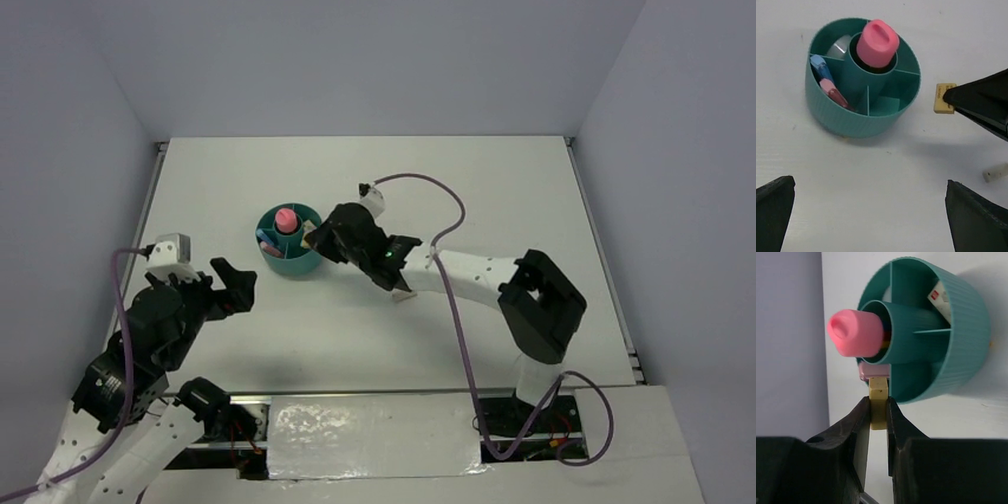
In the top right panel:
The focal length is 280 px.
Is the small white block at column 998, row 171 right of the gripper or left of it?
right
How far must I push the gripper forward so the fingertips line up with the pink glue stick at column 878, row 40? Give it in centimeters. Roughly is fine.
20
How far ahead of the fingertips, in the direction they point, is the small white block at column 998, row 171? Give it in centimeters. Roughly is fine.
19
